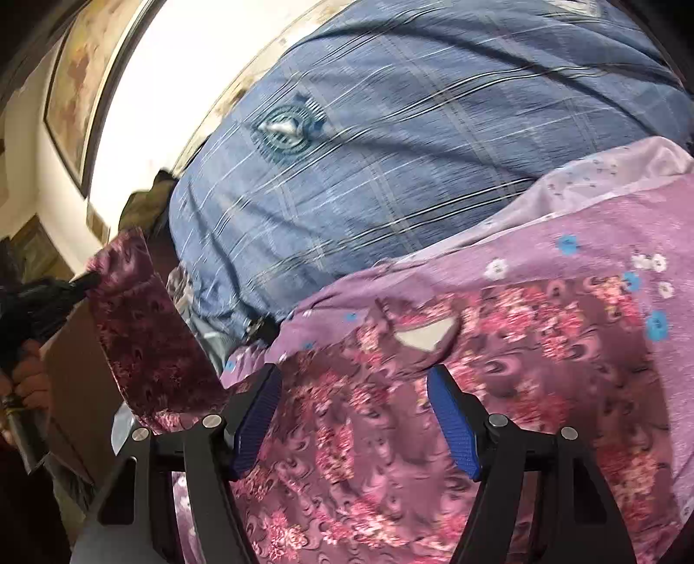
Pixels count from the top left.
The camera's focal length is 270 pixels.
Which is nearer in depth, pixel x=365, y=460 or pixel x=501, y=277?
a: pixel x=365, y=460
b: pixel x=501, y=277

a: pixel x=365, y=460

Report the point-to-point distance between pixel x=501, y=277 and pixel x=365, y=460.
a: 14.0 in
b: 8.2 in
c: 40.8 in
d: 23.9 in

b: 8.2 in

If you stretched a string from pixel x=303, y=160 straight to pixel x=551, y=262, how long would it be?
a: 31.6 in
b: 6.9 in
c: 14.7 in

c: 14.7 in

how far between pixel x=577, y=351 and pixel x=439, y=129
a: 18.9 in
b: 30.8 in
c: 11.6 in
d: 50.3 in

c: 11.6 in

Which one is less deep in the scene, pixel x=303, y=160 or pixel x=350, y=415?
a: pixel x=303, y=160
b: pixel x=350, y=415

b: pixel x=350, y=415

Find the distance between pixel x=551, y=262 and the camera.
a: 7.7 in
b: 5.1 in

a: 7.7 in

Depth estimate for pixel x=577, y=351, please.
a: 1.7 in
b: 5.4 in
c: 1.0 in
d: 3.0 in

b: 5.4 in

